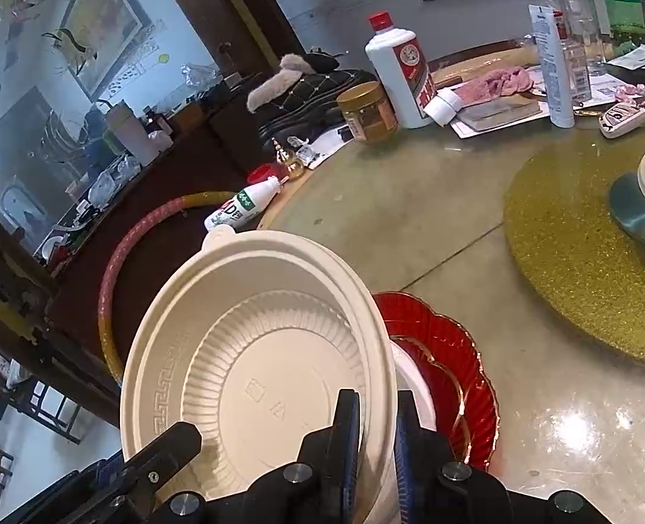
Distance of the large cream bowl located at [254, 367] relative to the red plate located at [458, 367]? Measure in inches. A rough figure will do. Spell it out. four inches
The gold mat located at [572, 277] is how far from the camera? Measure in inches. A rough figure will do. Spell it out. ten inches
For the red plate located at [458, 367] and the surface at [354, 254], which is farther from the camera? the surface at [354, 254]
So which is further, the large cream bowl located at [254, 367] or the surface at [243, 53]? the surface at [243, 53]
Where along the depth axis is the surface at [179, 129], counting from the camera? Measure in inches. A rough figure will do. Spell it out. fifty-one inches
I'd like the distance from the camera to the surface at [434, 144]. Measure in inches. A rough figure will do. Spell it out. twenty inches
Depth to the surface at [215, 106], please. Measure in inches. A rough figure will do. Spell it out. fifty-three inches
